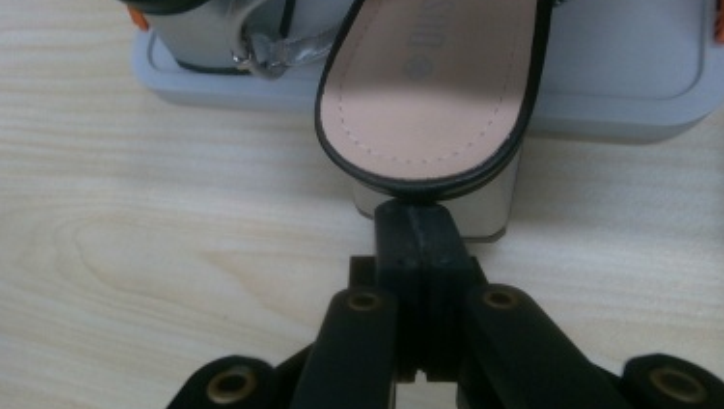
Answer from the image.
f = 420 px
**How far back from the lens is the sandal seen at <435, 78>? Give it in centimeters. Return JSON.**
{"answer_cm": 9.7}

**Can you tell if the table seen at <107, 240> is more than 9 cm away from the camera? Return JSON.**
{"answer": true}

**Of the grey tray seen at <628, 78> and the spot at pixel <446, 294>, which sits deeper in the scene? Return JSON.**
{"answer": "grey tray seen at <628, 78>"}

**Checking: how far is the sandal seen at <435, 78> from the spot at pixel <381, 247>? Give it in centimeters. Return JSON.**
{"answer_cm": 4.2}

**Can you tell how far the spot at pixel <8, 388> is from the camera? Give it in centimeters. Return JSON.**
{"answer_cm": 18.9}

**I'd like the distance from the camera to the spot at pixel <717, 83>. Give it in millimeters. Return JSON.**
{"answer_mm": 134}

